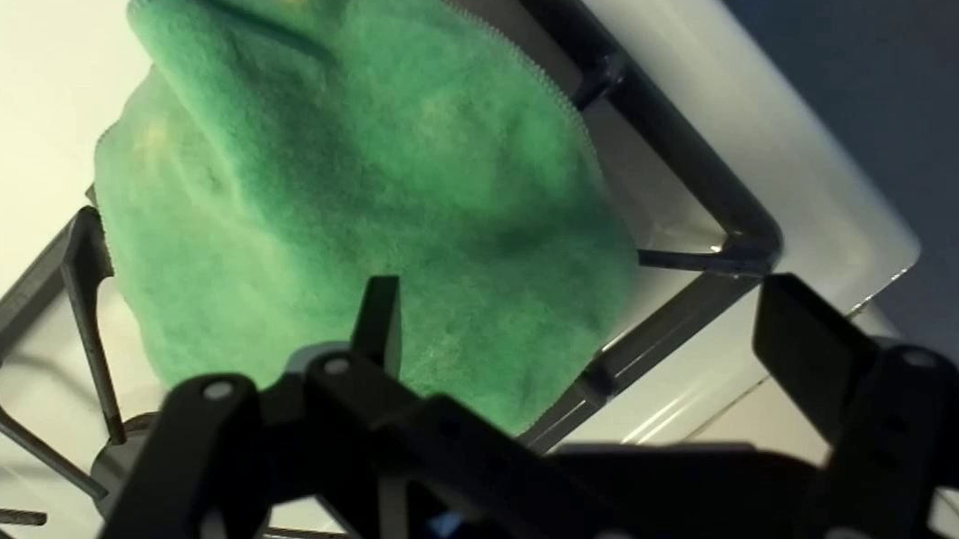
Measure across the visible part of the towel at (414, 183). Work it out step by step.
True size: about 18.4 cm
Edges: (100, 140), (614, 212)
Apparent size = sqrt((614 - 100)^2 + (212 - 140)^2) = 519 px
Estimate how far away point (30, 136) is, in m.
0.322
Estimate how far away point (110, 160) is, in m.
0.232
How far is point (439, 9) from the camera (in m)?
0.212
